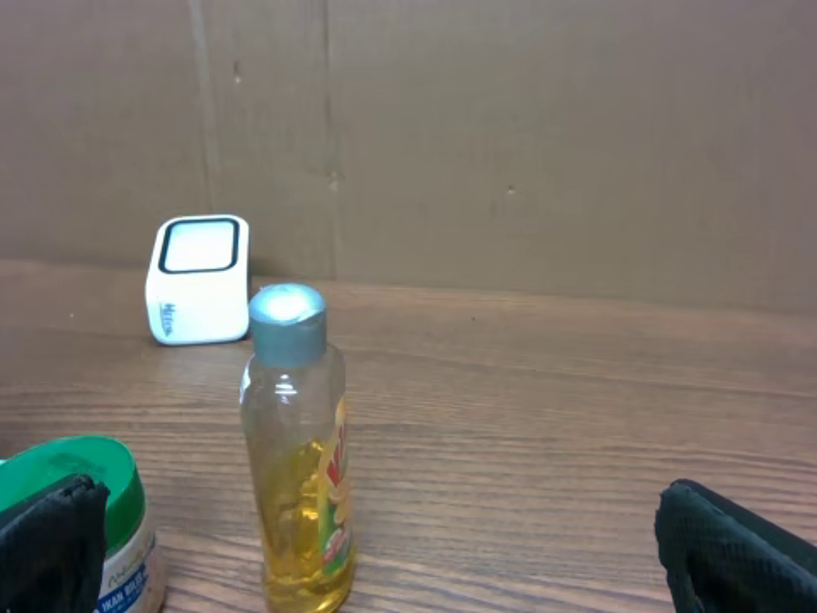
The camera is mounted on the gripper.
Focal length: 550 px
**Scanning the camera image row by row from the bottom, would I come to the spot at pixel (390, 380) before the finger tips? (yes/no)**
No.

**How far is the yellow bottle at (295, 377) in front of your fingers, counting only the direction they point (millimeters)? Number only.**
120

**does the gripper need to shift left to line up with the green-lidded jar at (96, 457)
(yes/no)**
Yes.

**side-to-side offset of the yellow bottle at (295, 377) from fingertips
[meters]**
0.041 to the left

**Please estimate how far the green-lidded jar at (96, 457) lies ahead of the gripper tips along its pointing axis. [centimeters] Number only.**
12.8

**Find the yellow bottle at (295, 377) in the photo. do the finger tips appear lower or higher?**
Lower.

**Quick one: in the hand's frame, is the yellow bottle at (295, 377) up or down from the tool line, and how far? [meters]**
0.049 down

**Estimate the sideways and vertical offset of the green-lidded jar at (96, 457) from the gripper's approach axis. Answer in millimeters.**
139 to the left, 98 down

